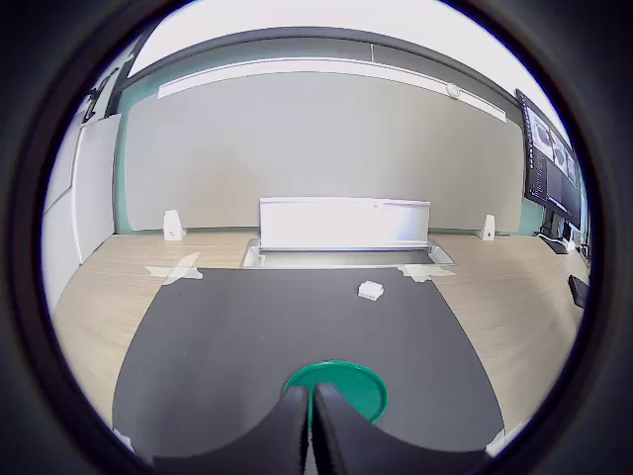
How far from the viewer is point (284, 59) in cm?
37.0

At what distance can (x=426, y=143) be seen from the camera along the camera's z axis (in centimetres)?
44.6

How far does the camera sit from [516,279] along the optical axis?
365 millimetres

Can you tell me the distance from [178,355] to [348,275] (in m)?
0.255

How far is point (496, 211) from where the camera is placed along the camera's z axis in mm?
510

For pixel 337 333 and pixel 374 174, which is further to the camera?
pixel 374 174

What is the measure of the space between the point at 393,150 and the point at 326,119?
5.02 inches

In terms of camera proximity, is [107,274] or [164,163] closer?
[107,274]

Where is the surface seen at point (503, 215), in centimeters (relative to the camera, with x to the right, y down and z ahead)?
(44.6, -7.3, 51.5)

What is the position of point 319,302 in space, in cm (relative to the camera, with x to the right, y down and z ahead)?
(0.1, 6.7, 33.0)

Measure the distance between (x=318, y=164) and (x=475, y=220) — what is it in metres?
0.355

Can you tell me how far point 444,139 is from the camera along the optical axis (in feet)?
1.445

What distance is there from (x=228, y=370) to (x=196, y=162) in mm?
373

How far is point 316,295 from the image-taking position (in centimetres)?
34.3

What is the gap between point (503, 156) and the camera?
45.0cm

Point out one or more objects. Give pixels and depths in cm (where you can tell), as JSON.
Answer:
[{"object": "green lid", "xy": [340, 386]}, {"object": "white terminal", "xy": [372, 290], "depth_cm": 34.1}]

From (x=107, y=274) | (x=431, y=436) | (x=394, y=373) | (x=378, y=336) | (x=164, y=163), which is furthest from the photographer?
(x=164, y=163)

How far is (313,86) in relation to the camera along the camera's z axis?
39.8 centimetres
